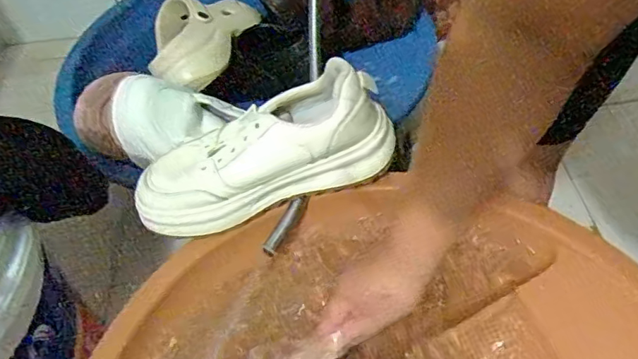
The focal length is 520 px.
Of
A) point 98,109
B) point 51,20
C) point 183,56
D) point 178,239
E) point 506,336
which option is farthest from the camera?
point 51,20

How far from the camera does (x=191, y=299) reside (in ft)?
1.57

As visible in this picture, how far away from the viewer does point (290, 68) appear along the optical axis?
0.72m

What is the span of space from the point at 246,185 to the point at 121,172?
17.3cm

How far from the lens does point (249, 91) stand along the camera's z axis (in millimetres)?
722

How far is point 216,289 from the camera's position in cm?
48.7

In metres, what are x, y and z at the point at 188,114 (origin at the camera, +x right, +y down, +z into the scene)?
(-0.144, -0.071, 0.572)

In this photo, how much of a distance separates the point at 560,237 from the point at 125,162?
43.7 cm

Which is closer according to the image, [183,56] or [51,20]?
[183,56]

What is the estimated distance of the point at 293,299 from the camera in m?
0.49

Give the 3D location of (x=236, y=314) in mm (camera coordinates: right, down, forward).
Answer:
(-76, 124, 478)

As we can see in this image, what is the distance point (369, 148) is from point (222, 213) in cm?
14.6

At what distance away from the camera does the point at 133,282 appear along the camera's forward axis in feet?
1.58

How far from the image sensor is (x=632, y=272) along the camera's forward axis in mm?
422

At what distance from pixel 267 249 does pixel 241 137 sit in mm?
108

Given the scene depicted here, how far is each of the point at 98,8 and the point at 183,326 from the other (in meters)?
0.88

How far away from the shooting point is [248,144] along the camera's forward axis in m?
0.45

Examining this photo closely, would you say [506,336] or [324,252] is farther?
[324,252]

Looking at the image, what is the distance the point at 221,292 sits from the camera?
1.593 feet

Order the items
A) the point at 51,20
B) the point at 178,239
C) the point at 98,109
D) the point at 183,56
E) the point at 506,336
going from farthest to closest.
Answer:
1. the point at 51,20
2. the point at 183,56
3. the point at 98,109
4. the point at 178,239
5. the point at 506,336

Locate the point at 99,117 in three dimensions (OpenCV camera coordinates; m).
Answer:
(-0.236, -0.066, 0.559)

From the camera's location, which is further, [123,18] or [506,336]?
[123,18]
